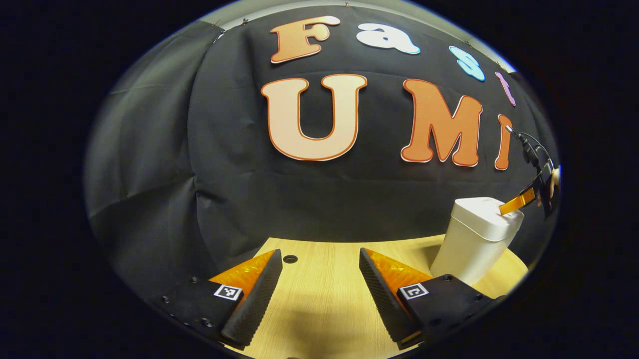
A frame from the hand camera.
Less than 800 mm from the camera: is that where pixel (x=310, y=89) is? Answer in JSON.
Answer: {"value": true}
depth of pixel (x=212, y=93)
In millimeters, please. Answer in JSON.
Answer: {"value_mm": 325}
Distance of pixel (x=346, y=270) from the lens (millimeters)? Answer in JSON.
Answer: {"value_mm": 441}
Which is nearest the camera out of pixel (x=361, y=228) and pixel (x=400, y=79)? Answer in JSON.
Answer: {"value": "pixel (x=400, y=79)"}
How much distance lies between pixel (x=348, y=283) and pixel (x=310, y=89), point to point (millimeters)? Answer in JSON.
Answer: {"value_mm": 637}
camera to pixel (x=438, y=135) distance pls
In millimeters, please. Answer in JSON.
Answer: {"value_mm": 350}
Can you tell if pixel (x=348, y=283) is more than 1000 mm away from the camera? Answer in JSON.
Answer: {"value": false}
